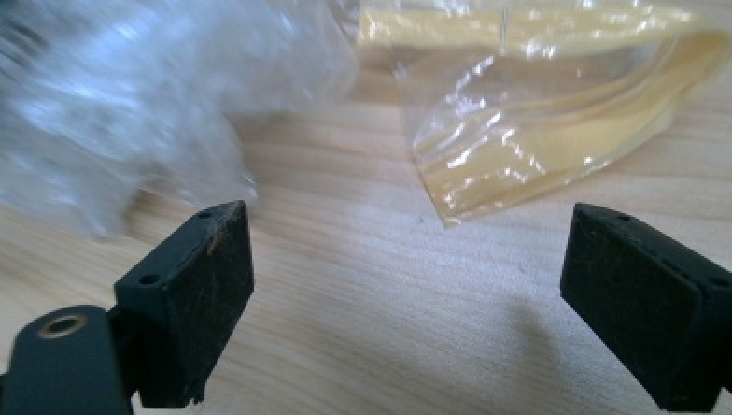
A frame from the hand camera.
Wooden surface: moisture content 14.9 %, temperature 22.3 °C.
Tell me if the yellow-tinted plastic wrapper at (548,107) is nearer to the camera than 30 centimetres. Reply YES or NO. YES
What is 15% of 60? It's 9
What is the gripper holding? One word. Nothing
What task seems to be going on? Picking up plastic packaging
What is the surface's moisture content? The wooden surface's moisture content is 14.9 %.
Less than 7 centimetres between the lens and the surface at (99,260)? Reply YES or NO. NO
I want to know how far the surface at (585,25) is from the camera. Somewhere near 13.7 centimetres.
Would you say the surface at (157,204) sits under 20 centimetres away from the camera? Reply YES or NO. YES
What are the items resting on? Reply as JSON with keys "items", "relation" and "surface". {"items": ["clear crinkled plastic", "yellow and clear plastic packaging"], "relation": "on", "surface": "light wood-grain surface"}
